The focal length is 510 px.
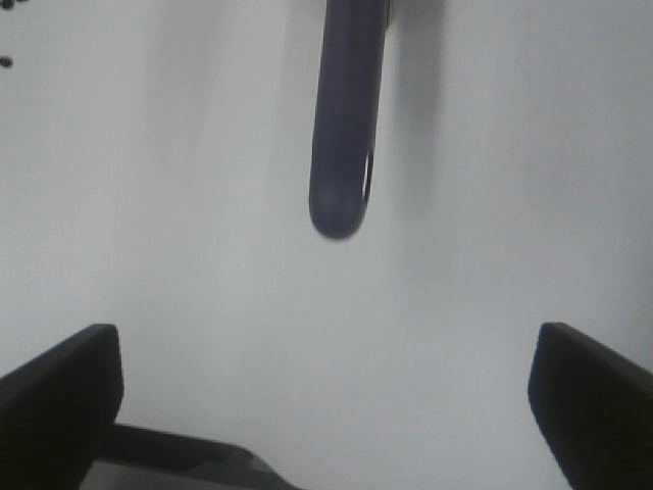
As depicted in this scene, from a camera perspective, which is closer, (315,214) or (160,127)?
(315,214)

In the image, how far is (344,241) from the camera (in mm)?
361

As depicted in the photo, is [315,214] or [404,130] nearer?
[315,214]

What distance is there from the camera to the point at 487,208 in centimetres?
35.0

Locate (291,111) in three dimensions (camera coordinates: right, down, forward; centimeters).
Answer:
(-2.5, -8.2, 36.0)

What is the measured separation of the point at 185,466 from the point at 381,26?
0.335 m

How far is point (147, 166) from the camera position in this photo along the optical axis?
14.71 inches

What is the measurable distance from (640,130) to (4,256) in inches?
18.07

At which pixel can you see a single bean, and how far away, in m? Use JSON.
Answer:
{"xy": [4, 62], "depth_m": 0.379}

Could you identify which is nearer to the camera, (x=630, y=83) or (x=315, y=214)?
(x=315, y=214)

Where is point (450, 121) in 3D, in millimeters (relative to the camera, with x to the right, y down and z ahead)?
(85, -72, 349)

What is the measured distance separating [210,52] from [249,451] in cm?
29.1

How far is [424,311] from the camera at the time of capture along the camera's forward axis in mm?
359

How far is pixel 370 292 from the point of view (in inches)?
14.24

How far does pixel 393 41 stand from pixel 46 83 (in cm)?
25.3

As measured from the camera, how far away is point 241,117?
1.196 feet

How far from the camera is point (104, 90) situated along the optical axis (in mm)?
374

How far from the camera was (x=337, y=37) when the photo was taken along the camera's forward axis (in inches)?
9.04
